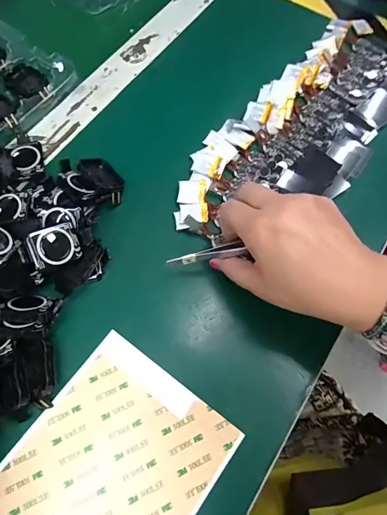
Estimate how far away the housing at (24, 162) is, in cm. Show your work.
Endpoints: (26, 143), (26, 178)
Physical size ≈ 3.3 cm
Apparent size = 178 - 143 = 35 px
Focal length ≈ 370 px
Distance = focal length · physical size / apparent size = 370 · 3.3 / 35 = 34.9 cm
